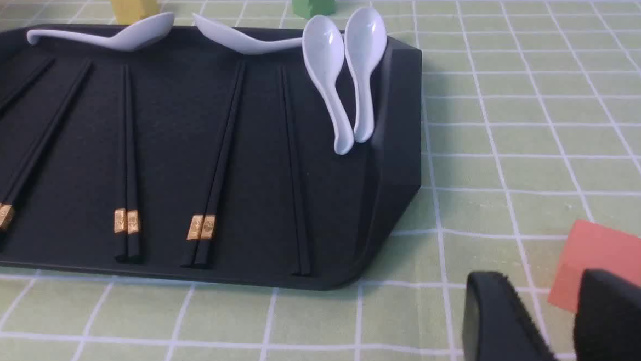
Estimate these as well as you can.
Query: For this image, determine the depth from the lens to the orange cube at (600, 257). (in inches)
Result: 10.1 inches
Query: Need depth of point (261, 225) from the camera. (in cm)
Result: 33.2 centimeters
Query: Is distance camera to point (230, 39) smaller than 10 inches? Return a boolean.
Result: false
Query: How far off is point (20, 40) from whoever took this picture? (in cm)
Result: 53.2 centimeters
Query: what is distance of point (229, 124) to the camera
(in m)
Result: 0.415 meters
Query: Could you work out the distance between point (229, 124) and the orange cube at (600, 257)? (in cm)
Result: 28.7 centimeters
